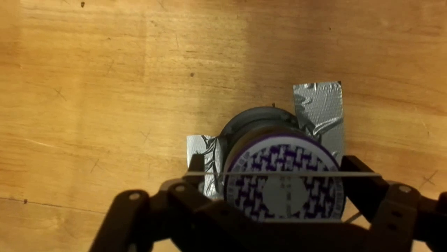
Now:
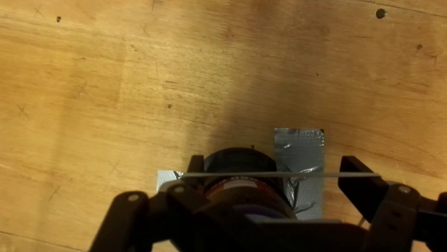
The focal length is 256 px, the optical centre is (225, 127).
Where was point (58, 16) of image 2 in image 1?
[82, 2]
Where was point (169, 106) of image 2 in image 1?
[191, 75]
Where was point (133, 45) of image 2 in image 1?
[152, 20]
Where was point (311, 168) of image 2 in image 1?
[332, 120]
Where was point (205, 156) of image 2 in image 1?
[229, 120]
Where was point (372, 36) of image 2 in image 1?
out of view
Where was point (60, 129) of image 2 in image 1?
[94, 106]
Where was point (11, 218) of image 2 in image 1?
[58, 192]
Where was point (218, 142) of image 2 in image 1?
[240, 104]
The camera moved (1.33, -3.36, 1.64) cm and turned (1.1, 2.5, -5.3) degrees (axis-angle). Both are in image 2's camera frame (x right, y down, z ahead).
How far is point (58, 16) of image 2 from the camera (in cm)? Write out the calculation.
In image 1: (82, 2)
Lens distortion: small
Corrected for the turn = (82, 2) rotated by (-1.1, -2.5, 5.3) degrees = (81, -8)
Disparity in y = -8 - 16 = -24 px
Pixels from centre = -8 - 127 = -135 px
Depth = (focal length × move down - pixels from centre × move ahead) / disparity = (256 × (-3.36) - (-135) × 1.64) / (-24) = (-860.16 - (-221.4)) / (-24) = -638.76 / (-24) = 26.6 cm
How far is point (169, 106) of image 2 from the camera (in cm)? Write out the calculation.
In image 1: (191, 75)
Lens distortion: small
Corrected for the turn = (191, 75) rotated by (-1.1, -2.5, 5.3) degrees = (184, 76)
Disparity in y = 76 - 106 = -30 px
Pixels from centre = 76 - 127 = -51 px
Depth = (focal length × move down - pixels from centre × move ahead) / disparity = (256 × (-3.36) - (-51) × 1.64) / (-30) = (-860.16 - (-83.64)) / (-30) = -776.52 / (-30) = 25.9 cm
